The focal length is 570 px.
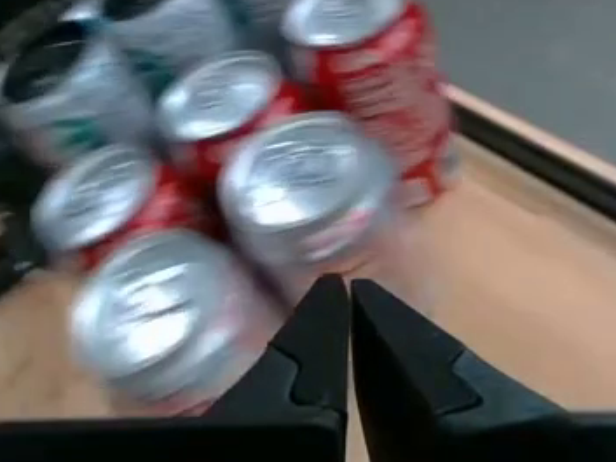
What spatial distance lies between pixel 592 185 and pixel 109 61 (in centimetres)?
36.7

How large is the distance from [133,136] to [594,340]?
330mm

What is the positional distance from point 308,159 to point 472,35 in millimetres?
1814

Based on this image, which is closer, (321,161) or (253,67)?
(321,161)

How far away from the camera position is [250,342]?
0.203 metres

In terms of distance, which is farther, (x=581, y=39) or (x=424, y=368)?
(x=581, y=39)

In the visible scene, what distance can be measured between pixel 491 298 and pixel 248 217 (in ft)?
0.951

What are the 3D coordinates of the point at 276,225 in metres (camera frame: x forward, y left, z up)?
(0.197, 0.011, 0.002)

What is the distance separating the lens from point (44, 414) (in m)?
0.531

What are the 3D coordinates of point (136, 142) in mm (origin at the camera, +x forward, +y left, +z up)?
(265, 81, 42)

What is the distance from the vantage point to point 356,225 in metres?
0.204

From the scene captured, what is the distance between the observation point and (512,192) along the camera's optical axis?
478mm

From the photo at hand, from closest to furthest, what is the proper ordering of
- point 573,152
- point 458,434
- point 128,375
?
point 458,434
point 128,375
point 573,152

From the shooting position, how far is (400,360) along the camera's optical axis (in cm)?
7.2

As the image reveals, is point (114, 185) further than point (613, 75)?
No

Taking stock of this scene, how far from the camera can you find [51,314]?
1.972 ft

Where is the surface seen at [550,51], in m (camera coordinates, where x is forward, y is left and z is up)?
(1.674, -0.728, 0.540)

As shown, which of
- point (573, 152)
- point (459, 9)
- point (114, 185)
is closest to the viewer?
point (114, 185)

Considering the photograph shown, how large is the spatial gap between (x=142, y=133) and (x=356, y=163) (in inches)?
4.69

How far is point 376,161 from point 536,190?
12.09 inches

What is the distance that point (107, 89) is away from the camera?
0.850 ft

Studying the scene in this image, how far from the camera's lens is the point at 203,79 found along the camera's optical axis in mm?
257

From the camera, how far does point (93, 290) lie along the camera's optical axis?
206mm
